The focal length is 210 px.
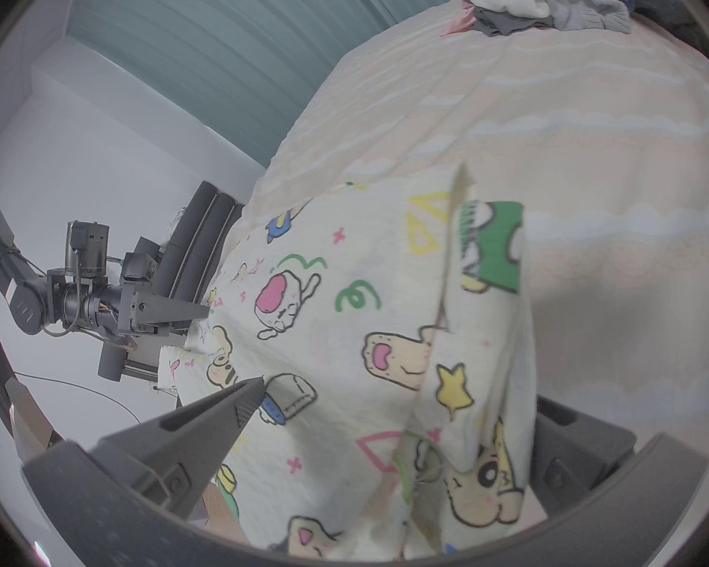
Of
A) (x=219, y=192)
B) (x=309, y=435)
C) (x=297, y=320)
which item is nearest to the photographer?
(x=309, y=435)

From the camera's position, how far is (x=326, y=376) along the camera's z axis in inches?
3.71

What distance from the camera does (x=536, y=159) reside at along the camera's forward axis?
0.085m

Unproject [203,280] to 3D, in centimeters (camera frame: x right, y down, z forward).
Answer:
(-115.4, -1.5, 143.9)

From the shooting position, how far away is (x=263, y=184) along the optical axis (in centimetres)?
41.7

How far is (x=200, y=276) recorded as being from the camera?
4.639 feet

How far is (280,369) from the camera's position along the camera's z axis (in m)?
0.103

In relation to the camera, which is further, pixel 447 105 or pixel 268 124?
pixel 268 124

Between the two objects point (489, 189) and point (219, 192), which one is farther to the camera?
point (219, 192)

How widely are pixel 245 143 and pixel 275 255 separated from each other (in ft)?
6.919

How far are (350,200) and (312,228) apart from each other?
0.027 m

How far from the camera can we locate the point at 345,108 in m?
0.302

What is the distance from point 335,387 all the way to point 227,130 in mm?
2182

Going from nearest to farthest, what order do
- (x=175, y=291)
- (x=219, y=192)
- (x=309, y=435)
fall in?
(x=309, y=435), (x=175, y=291), (x=219, y=192)

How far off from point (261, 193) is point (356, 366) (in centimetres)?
41.3

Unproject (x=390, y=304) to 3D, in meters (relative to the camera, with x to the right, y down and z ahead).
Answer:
(0.014, 0.008, 0.083)

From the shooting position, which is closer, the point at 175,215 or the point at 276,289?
the point at 276,289

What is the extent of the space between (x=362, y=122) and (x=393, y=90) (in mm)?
70

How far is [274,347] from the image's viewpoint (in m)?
0.115

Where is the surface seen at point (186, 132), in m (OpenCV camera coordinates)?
(-1.392, -1.213, 1.223)

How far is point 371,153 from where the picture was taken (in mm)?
187

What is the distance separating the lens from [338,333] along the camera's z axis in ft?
0.311
